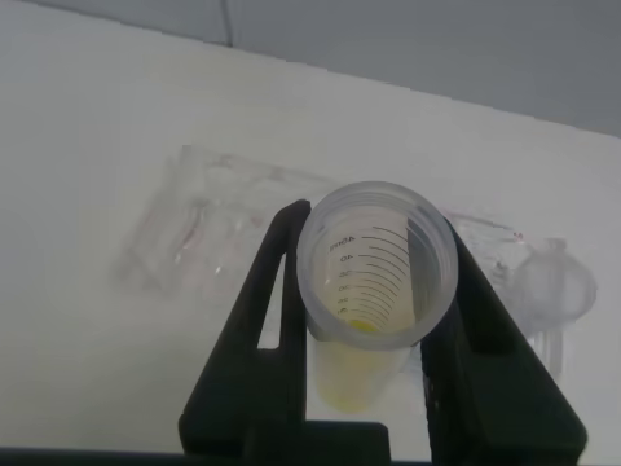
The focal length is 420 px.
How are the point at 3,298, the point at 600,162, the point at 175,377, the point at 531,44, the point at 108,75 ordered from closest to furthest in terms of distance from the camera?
the point at 175,377
the point at 3,298
the point at 531,44
the point at 600,162
the point at 108,75

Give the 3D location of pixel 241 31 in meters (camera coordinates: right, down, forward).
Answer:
(-0.066, -0.194, 0.409)

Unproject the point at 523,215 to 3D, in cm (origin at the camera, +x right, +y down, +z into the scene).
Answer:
(17.0, -1.4, 32.8)

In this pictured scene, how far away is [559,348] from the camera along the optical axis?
27.5 centimetres

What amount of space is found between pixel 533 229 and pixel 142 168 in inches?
12.62

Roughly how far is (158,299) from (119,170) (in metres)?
0.127

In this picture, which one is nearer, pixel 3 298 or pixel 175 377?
pixel 175 377

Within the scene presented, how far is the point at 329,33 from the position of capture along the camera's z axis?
379 mm

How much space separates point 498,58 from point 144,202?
0.314 metres

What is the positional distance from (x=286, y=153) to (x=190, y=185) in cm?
8.4

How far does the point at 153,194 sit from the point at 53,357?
0.136 m

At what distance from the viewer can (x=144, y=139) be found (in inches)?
14.67

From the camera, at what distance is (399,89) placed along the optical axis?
399 mm

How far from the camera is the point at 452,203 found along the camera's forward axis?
33.5 centimetres

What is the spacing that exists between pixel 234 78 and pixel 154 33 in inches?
4.43

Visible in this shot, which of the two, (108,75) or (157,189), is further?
(108,75)

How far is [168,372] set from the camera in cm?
27.3

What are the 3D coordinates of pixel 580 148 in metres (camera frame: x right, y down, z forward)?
(0.238, -0.075, 0.361)

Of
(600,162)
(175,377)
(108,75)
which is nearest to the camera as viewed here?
(175,377)

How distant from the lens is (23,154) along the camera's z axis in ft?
1.200

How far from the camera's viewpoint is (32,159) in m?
0.363

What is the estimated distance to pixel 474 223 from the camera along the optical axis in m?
0.325

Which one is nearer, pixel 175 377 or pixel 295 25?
pixel 175 377
